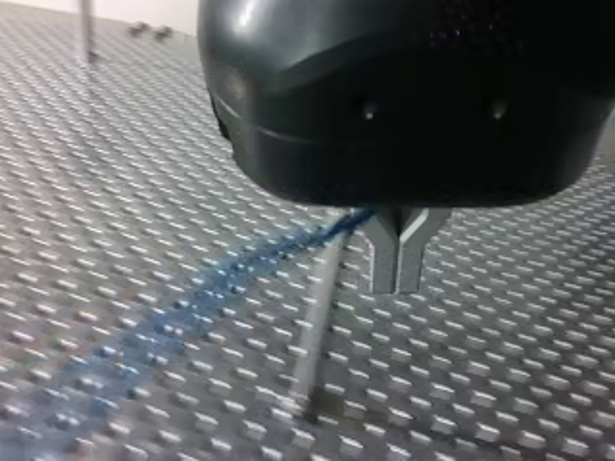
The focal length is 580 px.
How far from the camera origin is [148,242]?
343 millimetres

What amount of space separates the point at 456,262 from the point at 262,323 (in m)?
0.137

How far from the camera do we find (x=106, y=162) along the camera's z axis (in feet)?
1.391

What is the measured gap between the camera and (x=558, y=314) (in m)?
0.330

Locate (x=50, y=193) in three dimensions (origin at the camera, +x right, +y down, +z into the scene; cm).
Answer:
(-15.8, -2.3, 37.8)

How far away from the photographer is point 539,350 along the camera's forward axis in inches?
11.80

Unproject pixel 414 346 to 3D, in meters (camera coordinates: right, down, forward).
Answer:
(0.054, 0.060, 0.294)

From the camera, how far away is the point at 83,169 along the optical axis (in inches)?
16.11

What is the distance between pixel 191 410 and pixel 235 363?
0.032m

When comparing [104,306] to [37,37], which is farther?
[37,37]

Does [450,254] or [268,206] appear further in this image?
[268,206]

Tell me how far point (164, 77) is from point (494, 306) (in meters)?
0.409

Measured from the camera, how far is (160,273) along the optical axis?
31.9 cm

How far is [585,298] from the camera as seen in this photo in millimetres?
347

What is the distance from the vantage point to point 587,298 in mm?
348

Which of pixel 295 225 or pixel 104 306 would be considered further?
pixel 295 225

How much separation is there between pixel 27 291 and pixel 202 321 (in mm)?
86
